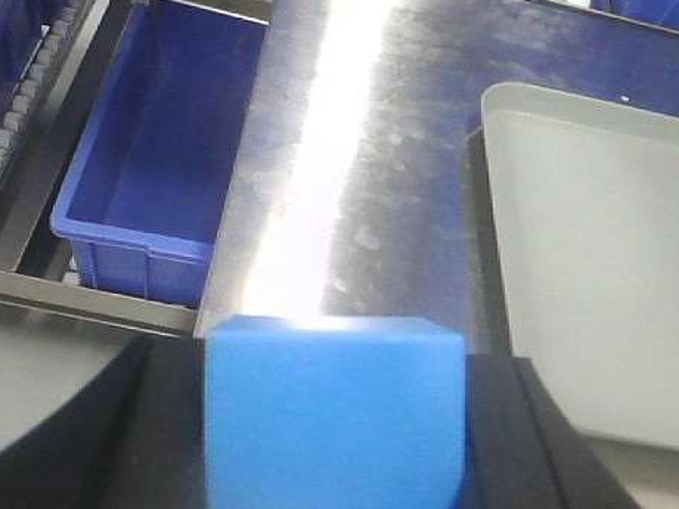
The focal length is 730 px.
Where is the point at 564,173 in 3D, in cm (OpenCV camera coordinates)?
(13.5, -4.9, 44.4)

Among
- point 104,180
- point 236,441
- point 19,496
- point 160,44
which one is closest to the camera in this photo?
point 19,496

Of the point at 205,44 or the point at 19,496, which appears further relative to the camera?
the point at 205,44

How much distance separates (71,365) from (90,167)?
37.9 centimetres

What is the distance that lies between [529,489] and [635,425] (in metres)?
0.280

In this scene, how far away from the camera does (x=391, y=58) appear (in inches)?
19.21

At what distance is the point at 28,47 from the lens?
118.7 cm

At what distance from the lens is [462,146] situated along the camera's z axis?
0.445 m

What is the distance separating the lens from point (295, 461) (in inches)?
3.75

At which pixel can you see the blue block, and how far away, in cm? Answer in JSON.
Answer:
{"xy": [334, 475], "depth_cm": 9.6}

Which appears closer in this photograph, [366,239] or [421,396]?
[421,396]

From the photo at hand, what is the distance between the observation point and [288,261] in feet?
1.164

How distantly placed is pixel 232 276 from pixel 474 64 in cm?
26.0

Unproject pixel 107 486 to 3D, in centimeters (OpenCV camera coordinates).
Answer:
(-2.7, 2.7, 8.4)

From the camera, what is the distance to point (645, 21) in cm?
62.7

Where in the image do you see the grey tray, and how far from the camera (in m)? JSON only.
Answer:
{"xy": [498, 217], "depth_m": 0.392}

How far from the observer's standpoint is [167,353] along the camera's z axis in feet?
0.381

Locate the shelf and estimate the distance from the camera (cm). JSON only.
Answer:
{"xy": [81, 289], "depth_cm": 98.4}

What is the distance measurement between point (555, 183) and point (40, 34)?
1.062 metres

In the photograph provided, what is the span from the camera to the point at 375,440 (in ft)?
0.313
